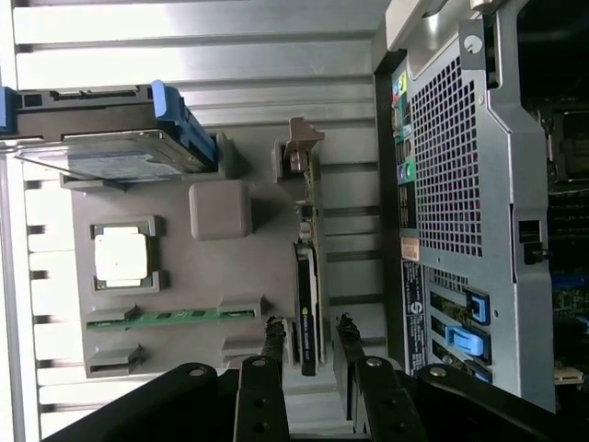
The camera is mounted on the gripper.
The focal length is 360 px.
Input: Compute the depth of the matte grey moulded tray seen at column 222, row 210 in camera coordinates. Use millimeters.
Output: Approx. 178 millimeters.
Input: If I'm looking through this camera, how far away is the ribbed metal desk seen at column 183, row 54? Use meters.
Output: Approx. 0.320 meters.
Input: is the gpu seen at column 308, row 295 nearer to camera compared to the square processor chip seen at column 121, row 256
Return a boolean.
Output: True
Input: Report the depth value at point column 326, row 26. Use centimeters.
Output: Approx. 32.3 centimeters.
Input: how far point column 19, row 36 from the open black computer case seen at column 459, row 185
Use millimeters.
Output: Approx. 384 millimeters.
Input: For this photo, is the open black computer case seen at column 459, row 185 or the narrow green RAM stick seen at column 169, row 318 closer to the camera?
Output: The open black computer case.
